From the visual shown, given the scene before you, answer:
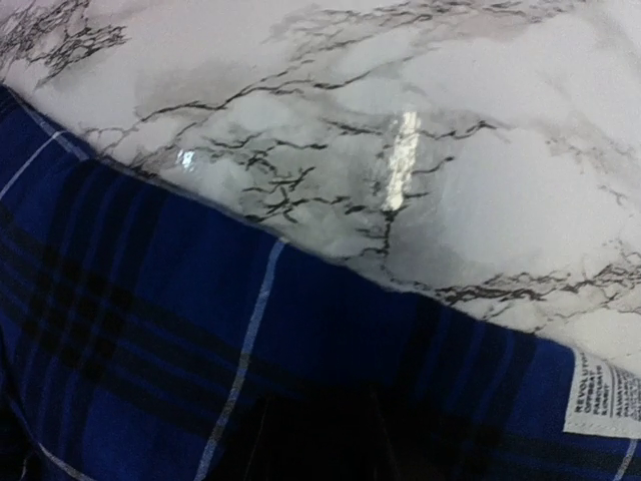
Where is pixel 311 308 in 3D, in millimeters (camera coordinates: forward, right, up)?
(94, 0, -19)

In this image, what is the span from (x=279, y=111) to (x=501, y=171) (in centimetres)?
7.0

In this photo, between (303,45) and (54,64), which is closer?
(303,45)

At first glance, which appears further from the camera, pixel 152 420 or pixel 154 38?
pixel 154 38

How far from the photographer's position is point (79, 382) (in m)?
0.09

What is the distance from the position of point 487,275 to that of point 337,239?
0.148 ft

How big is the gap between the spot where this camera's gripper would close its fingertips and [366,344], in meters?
0.03

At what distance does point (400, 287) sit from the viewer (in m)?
0.10

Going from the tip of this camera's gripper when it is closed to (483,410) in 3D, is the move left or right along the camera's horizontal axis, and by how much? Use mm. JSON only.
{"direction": "right", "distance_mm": 46}

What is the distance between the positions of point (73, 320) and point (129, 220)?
0.133ft

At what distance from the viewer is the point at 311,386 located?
0.09 metres

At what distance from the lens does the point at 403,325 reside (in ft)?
0.29

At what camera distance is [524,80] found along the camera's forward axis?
0.09 m

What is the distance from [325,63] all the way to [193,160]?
0.178 feet

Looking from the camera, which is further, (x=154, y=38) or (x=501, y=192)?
(x=154, y=38)

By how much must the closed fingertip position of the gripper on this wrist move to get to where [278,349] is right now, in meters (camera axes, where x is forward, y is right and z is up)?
(0.001, -0.011, 0.020)

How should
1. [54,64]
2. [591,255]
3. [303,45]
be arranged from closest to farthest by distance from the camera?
[591,255] < [303,45] < [54,64]

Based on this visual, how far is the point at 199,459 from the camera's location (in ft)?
0.28

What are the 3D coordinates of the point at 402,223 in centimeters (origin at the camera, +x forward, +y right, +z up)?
(9.6, 2.6, 0.4)

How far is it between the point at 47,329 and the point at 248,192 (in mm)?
87

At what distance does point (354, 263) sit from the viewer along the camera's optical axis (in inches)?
3.87

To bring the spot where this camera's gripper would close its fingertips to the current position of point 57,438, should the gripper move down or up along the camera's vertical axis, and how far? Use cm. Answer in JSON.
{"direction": "down", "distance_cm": 1.9}

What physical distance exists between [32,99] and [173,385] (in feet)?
0.57

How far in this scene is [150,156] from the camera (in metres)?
0.12

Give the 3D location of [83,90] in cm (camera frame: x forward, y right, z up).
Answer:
(12.7, -10.7, 6.9)

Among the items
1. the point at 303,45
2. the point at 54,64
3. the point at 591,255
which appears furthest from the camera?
the point at 54,64

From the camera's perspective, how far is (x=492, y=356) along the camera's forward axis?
0.268ft
